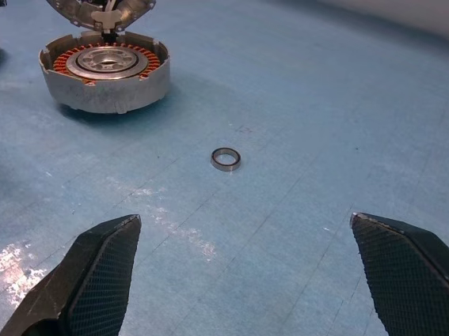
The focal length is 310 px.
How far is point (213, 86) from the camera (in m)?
0.287
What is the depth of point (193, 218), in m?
0.183
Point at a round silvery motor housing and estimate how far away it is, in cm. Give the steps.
Pixel: (94, 75)
Endpoints: (43, 72), (169, 72)
Size in the image = 169 - 43 = 126 px
True size ≈ 9.1 cm
Depth = focal length * true size / size in the image = 310 * 9.1 / 126 = 22.4 cm
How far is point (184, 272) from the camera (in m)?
0.159
